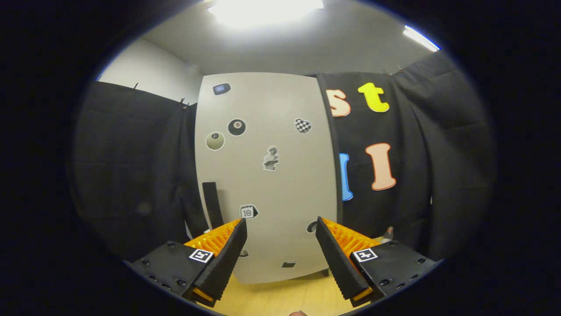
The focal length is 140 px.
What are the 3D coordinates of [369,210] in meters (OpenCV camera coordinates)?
(0.512, 0.320, 0.719)

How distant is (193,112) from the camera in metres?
0.89

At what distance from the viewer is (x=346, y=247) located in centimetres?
8.2

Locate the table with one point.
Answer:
(280, 299)

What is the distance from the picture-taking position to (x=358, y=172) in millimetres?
755

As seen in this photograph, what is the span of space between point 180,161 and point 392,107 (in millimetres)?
1561

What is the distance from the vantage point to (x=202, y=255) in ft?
0.20

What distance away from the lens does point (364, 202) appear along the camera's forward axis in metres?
0.73

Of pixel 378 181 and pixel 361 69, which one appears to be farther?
pixel 361 69

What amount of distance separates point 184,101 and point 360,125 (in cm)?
146.7

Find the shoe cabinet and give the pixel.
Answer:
(267, 175)

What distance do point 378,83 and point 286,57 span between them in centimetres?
99.2

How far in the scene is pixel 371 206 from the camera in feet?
2.35

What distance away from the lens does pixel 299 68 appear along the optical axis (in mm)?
1122

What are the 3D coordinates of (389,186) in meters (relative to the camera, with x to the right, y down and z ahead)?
(0.644, 0.161, 0.697)

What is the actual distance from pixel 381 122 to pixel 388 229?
0.72 metres

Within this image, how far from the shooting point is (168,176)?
2.405ft

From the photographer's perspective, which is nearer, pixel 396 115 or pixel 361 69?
pixel 396 115

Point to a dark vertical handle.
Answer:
(212,204)

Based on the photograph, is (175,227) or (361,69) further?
(361,69)
